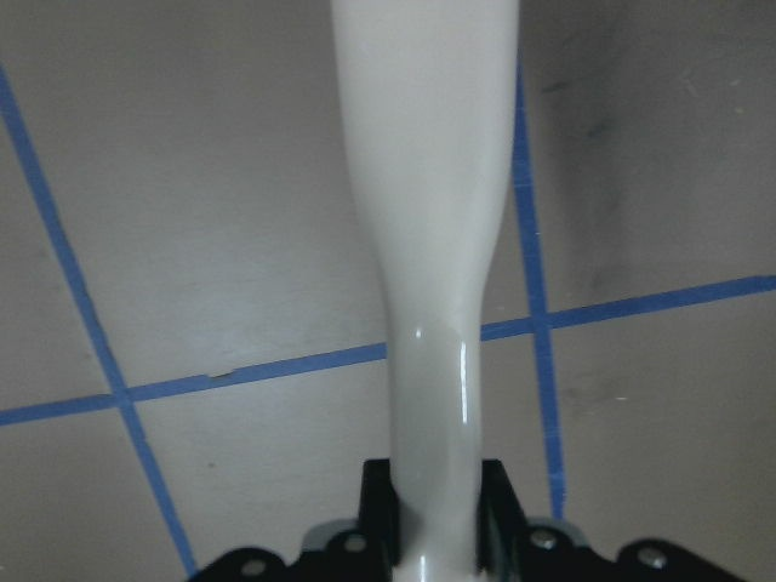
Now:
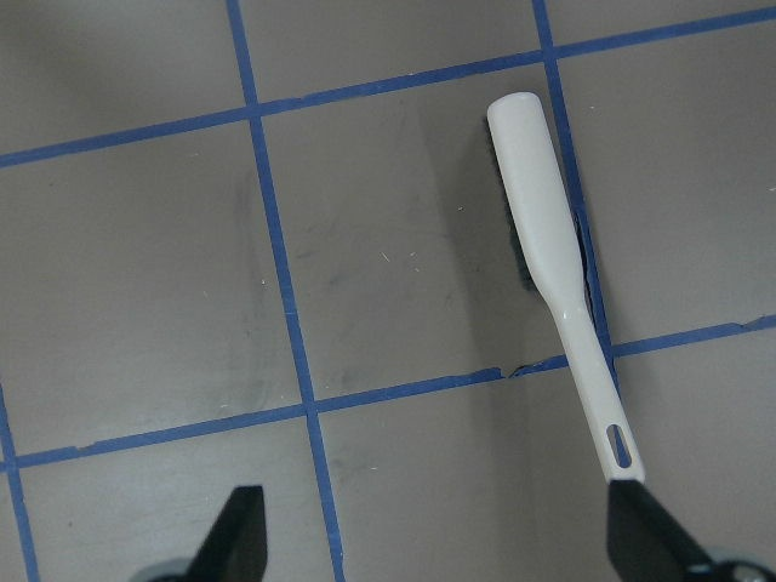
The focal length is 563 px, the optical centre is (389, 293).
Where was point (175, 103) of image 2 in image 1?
out of view
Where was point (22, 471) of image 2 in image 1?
[138, 405]
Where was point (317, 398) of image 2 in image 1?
[551, 309]
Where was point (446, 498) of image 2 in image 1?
[715, 434]
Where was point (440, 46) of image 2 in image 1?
out of view
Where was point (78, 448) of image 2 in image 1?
[211, 377]
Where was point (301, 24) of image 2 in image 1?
out of view
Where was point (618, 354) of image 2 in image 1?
out of view
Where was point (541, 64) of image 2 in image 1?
out of view
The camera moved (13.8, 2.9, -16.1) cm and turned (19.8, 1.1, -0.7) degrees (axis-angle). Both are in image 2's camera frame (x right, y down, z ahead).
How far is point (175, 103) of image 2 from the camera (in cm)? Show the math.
Same point in image 1: out of view, so can't triangulate
Estimated depth ≈ 43.9 cm
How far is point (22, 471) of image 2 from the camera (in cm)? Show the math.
Same point in image 1: (138, 405)
Lens distortion: small
Without the rotation = (138, 405) rotated by (-19.8, -1.1, 0.7) degrees = (84, 630)
Disparity in y = 630 − 471 = 159 px
Pixels from centre = 630 − 293 = 337 px
Depth = (focal length × move down − pixels from centre × move ahead) / disparity = (563 × 2.9 − 337 × (-16.1)) / 159 = (1632.7 − (-5425.7)) / 159 = 7058.4 / 159 = 44.4 cm
